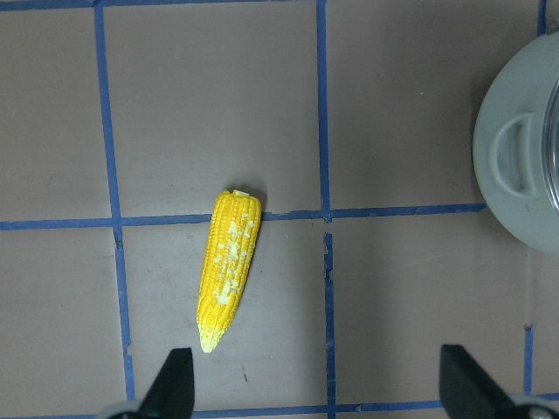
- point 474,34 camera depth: 0.443m.
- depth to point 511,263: 0.474m.
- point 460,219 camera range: 0.467m.
